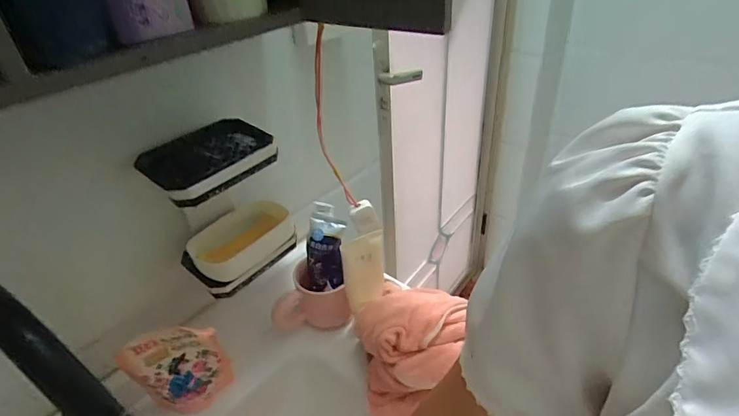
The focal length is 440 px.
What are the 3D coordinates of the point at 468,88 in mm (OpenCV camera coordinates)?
(263, -317, 1168)

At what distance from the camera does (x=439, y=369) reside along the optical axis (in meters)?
0.495

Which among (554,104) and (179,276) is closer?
(179,276)

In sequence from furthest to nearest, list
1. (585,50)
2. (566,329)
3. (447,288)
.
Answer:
(447,288) → (585,50) → (566,329)

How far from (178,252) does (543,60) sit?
3.422 feet

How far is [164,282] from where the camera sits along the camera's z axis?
1.784 ft

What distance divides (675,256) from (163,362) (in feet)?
1.637

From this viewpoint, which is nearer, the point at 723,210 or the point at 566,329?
the point at 723,210

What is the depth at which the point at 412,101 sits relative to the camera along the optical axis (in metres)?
0.938

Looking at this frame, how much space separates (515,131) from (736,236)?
122.1 cm

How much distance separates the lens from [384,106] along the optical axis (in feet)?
2.780

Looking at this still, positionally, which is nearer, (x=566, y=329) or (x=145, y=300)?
(x=566, y=329)

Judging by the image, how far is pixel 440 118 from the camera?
1148 mm

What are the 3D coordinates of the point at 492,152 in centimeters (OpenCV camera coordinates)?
(36.4, -16.6, 130.5)

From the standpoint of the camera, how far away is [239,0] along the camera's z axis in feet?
1.339

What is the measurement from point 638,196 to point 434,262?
1.135 meters

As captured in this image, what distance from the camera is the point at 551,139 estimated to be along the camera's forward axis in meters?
1.337

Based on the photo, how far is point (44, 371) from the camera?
0.804ft

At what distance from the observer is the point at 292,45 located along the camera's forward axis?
0.597m

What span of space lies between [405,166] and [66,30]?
3.077ft

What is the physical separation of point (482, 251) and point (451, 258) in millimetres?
154

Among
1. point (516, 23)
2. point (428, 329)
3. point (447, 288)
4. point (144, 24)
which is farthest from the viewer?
point (447, 288)

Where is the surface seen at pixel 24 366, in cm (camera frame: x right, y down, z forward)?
(-19.1, 8.8, 24.4)
